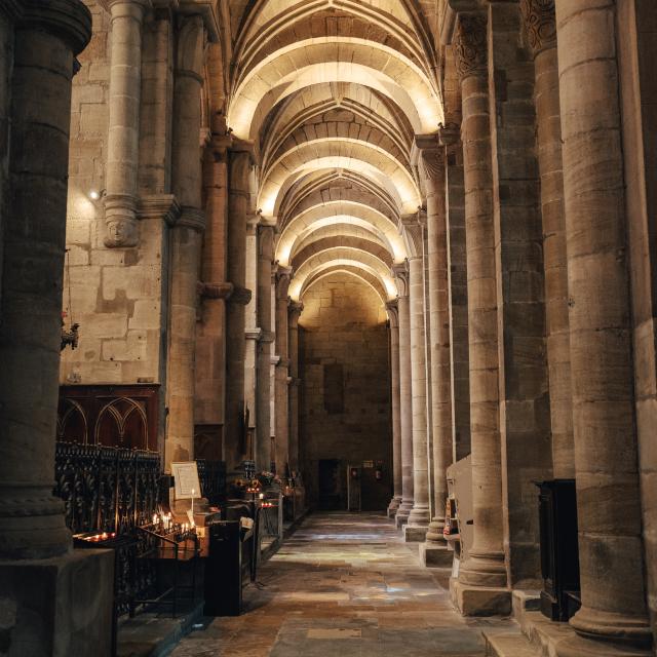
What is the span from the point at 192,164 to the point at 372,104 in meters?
10.7

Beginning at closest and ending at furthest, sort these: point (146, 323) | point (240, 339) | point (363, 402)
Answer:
1. point (146, 323)
2. point (240, 339)
3. point (363, 402)

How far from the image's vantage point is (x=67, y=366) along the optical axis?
39.3ft

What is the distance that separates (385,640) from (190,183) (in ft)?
25.8

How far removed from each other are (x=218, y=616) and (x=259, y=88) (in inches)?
519

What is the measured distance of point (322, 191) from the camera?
3020cm

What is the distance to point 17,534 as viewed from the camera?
5.20 m

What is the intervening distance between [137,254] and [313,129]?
13654 millimetres

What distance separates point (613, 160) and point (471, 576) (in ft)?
18.6

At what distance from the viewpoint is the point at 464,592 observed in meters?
9.65

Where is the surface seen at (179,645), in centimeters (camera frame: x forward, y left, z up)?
(809, 144, -305)

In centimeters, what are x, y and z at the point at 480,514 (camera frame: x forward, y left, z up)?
(1007, -183, -223)

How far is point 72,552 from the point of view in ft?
18.2

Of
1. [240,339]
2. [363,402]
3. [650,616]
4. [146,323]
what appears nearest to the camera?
[650,616]

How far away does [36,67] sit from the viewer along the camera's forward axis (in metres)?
5.93

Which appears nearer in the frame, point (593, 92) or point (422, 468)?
point (593, 92)

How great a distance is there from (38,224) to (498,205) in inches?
224

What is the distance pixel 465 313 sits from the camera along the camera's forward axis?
14.0 metres

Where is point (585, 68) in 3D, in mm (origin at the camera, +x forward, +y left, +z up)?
(6039, -1848, 1870)

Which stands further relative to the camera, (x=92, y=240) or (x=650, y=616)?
(x=92, y=240)

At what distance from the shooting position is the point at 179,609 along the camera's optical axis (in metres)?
9.19

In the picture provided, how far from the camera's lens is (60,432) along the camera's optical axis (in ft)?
39.5

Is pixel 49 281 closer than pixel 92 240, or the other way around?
pixel 49 281
